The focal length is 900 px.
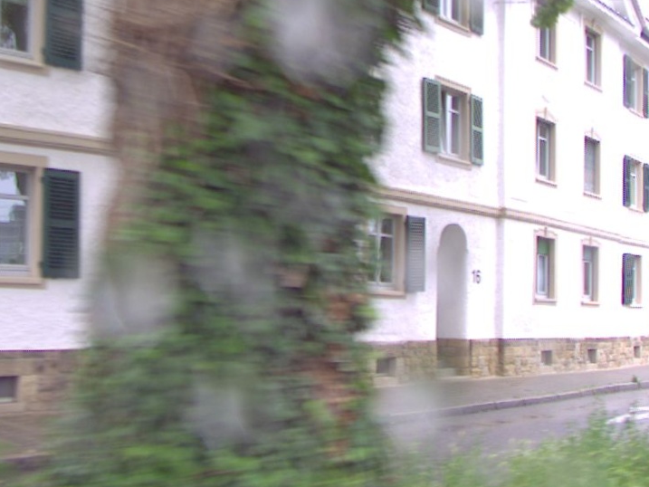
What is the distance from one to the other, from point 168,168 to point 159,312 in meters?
0.47

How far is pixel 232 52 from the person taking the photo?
9.45 feet

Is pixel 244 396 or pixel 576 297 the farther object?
pixel 576 297

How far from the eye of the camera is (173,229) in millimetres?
2834

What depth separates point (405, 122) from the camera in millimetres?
19046

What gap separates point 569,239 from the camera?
24.6 meters

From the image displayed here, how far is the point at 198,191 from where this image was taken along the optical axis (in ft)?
9.53

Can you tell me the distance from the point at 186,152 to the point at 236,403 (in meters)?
11.2

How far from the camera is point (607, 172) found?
2722 cm

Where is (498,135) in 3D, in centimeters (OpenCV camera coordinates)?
(404, -243, 2210)

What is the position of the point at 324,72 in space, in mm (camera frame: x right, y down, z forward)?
(-7, -558, 3126)

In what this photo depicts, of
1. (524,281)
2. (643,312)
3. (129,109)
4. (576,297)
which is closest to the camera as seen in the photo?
(129,109)

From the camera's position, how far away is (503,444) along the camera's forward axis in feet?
37.1

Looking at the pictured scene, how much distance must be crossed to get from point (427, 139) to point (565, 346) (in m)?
7.70

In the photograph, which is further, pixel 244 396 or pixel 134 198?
pixel 244 396

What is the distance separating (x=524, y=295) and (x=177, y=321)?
20.5 m

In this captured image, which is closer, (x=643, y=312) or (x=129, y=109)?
(x=129, y=109)

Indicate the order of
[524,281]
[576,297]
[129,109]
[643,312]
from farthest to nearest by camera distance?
[643,312] → [576,297] → [524,281] → [129,109]

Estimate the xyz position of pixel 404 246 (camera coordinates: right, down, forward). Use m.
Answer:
(1.61, 0.07, 18.90)

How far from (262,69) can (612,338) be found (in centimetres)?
2570

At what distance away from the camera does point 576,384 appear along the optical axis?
19.8 meters

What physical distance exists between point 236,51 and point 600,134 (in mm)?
25229

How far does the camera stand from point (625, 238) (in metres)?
28.6
